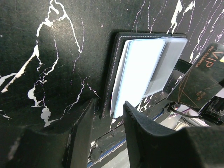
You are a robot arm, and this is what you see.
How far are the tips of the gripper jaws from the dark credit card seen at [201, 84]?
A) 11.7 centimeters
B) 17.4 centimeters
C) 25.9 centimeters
A) 11.7 centimeters
